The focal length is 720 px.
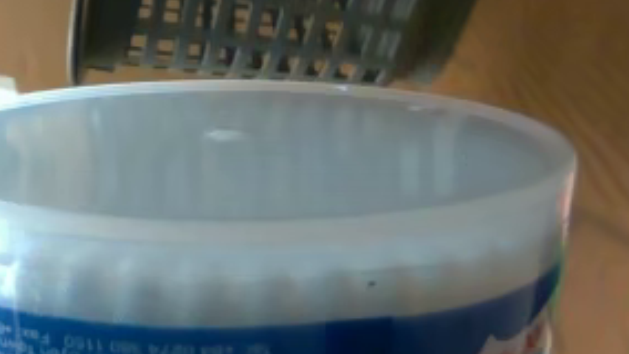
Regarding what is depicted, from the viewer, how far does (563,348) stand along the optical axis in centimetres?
35.8

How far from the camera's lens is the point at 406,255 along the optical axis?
62 millimetres

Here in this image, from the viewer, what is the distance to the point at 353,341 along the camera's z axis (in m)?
0.06

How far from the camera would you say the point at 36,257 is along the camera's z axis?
0.06 meters

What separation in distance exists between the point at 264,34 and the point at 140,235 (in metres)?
0.49

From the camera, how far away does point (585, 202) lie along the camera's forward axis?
1.219 feet

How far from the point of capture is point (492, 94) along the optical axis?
0.49 m

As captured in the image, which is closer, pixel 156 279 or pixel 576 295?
pixel 156 279

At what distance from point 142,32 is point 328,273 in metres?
0.48

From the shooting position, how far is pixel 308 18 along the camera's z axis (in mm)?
538

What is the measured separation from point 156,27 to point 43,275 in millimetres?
475

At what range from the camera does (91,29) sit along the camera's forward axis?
49.1 centimetres

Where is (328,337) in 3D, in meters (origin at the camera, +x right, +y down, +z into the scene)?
(0.001, 0.013, 0.060)

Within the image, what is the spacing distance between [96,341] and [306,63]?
510mm

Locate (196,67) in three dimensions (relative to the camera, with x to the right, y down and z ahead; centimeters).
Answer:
(-8.9, -8.1, 53.9)

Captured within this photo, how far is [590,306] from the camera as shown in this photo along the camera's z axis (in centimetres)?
34.9

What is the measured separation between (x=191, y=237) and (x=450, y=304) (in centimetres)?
2.4

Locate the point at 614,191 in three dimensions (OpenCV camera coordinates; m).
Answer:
(0.136, 0.008, 0.352)
